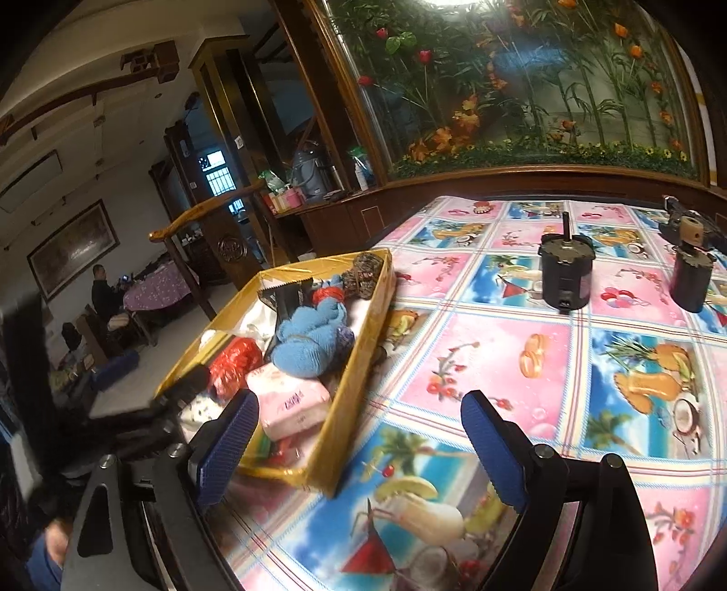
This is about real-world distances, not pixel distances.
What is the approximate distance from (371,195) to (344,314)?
1371mm

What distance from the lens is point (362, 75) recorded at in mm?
1140

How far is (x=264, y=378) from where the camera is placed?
0.737 ft

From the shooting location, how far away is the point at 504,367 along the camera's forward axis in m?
0.208

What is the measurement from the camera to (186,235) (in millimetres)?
3907

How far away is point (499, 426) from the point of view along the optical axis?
83 mm

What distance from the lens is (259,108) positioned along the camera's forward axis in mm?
1759

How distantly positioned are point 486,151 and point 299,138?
4.964 feet

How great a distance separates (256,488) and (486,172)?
137.0 centimetres

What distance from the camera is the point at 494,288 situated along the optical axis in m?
0.302

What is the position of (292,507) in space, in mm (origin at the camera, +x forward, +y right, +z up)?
(161, -48, -138)

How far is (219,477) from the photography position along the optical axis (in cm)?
7.1

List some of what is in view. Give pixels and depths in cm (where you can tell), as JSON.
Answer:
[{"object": "bare flowered plastic tablecloth", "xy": [523, 364], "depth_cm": 20.2}, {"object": "person", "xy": [102, 291]}, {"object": "purple cloth", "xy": [155, 289], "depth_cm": 278.3}]

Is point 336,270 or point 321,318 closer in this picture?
point 321,318

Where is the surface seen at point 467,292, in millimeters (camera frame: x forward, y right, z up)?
(315, 129, 26)

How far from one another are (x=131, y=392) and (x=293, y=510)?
3.003 meters

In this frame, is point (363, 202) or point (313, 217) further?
point (313, 217)

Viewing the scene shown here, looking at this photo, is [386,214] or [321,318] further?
[386,214]
